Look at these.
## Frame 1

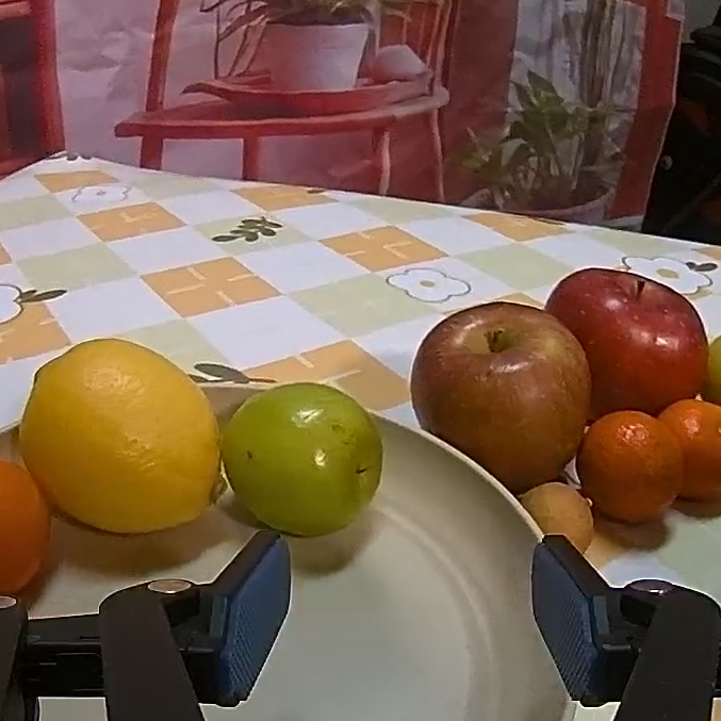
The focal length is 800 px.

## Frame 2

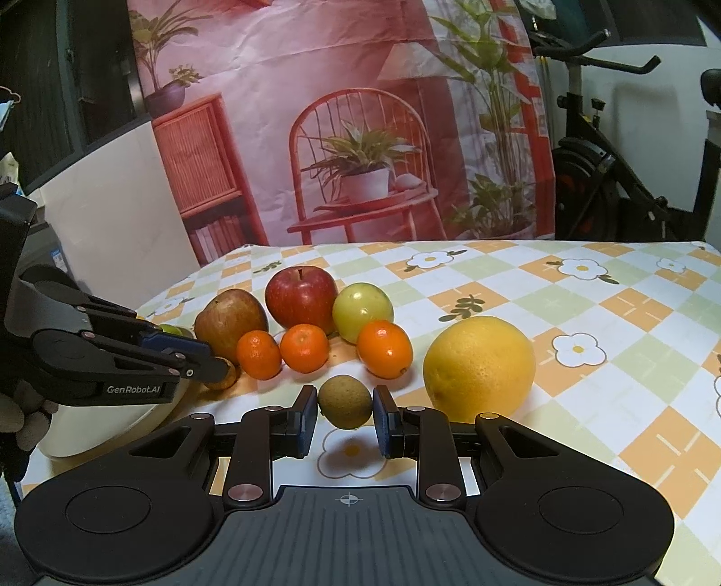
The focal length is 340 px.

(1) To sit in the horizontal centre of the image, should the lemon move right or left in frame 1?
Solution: right
